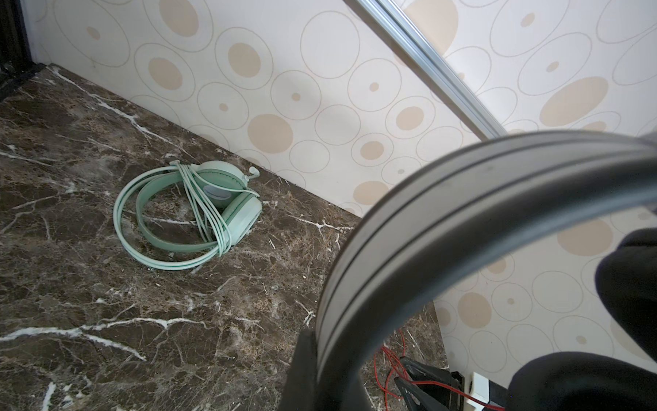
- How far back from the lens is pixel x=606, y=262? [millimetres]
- about 125 mm
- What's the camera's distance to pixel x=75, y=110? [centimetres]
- about 41.8 cm
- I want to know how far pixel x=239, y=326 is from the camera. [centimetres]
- about 43.4 cm
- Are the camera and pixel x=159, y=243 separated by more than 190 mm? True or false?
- true
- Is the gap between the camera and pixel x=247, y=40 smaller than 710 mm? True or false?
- true
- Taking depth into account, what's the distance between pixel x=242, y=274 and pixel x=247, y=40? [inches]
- about 15.7 in
